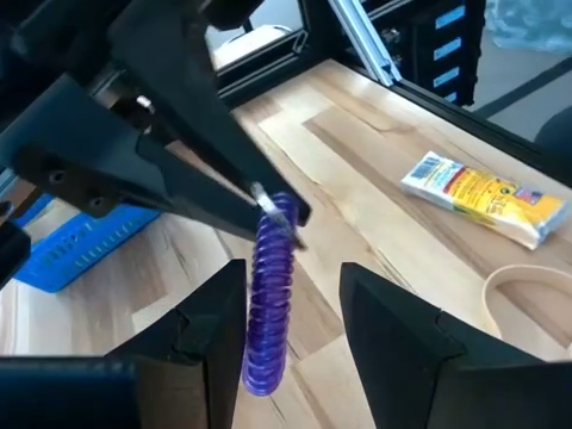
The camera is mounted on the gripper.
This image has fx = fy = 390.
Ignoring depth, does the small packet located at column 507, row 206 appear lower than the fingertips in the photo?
No
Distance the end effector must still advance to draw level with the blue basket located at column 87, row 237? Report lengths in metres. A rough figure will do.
0.20 m
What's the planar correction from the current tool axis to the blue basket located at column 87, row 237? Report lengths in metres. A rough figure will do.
Left by 0.16 m; down by 0.07 m
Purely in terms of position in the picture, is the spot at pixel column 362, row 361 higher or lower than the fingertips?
Lower
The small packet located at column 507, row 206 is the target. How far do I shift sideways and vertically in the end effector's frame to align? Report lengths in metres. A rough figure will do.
Right by 0.15 m; down by 0.02 m
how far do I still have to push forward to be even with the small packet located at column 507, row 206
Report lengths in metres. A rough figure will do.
0.13 m
